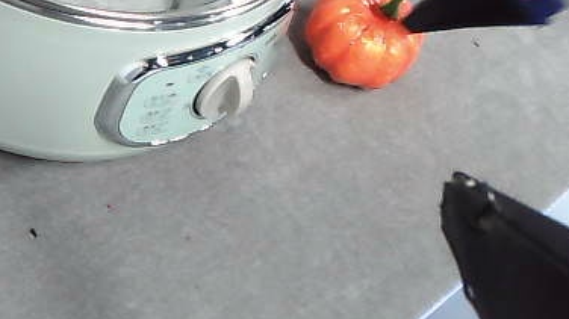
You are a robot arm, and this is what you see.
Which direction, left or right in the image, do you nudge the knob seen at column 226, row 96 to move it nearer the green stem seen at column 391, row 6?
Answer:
right
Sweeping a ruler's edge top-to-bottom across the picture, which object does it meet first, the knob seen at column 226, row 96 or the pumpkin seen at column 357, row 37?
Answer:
the pumpkin
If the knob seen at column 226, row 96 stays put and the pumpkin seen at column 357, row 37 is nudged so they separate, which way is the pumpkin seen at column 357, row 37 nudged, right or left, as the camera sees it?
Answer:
right
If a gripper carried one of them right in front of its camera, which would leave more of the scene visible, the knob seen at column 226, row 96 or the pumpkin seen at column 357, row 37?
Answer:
the knob
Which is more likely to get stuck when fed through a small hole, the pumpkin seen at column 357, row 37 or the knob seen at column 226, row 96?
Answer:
the pumpkin
